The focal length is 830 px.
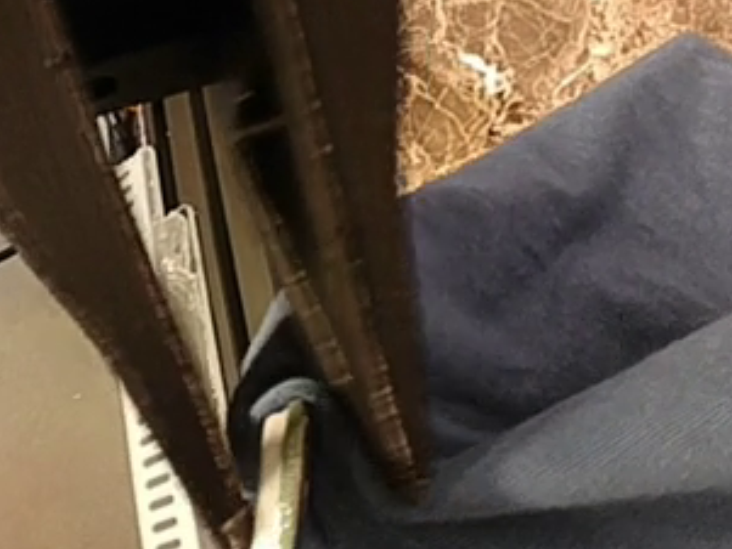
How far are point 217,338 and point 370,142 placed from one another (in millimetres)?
303

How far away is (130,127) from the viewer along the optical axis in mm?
466

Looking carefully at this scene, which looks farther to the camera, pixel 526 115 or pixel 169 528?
pixel 169 528

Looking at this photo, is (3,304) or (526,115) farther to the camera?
(3,304)

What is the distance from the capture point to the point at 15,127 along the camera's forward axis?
75mm

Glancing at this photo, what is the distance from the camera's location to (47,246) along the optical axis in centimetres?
8.0

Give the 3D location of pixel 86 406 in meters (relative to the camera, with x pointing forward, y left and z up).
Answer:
(0.426, 0.148, -0.073)

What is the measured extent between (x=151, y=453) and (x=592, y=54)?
0.871ft

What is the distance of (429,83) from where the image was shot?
339 mm

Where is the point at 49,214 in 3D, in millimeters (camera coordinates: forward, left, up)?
(79, 32, 6)

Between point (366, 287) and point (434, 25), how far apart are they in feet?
0.91

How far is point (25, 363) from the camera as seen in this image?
0.47m

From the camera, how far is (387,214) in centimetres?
8.9

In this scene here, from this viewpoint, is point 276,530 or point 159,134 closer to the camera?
point 276,530

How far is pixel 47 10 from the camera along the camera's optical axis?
0.07 m

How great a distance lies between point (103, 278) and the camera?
8.3 cm

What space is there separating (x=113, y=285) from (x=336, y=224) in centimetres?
2.4

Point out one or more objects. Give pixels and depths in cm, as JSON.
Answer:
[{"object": "brooch", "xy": [280, 538], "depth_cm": 8.8}]
